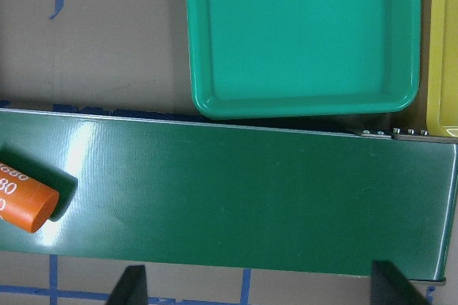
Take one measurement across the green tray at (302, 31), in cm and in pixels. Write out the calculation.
Physical span ≈ 24.9 cm
Opposite edges: (189, 32), (419, 32)
Apparent span = 419 - 189 = 230 px
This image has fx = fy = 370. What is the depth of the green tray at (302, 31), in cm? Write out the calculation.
Depth = focal length · physical span / apparent span = 370 · 24.9 / 230 = 40.1 cm
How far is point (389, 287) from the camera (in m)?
0.13
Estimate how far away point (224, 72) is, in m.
0.43
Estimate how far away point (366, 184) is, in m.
0.38
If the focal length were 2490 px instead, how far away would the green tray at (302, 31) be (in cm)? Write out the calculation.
Depth = focal length · physical span / apparent span = 2490 · 24.9 / 230 = 269.6 cm
